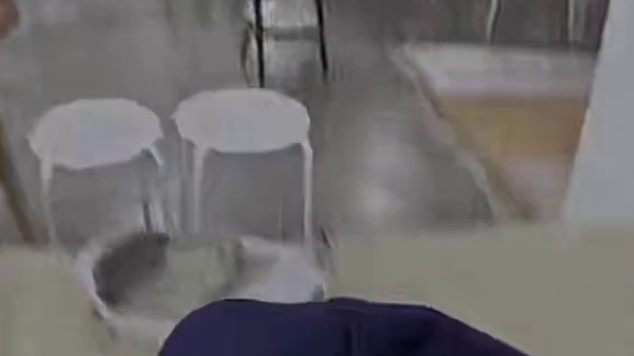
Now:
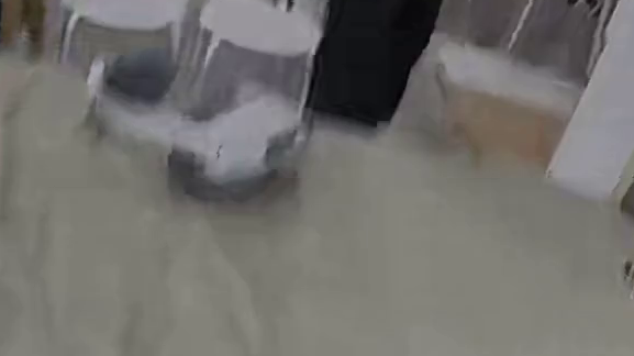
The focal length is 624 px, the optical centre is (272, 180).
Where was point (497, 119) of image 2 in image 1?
[498, 119]
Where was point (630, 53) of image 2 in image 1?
[628, 42]
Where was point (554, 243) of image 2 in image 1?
[610, 301]
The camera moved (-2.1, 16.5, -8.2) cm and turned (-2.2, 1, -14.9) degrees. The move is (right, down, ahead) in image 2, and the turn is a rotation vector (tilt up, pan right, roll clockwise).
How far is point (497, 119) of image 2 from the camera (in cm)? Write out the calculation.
Same point in image 1: (498, 119)
Lens distortion: too large to triangulate
Estimated depth ≈ 272.0 cm
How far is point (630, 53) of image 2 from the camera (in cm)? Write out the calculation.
Same point in image 1: (628, 42)
Lens distortion: too large to triangulate
Estimated depth ≈ 134.1 cm
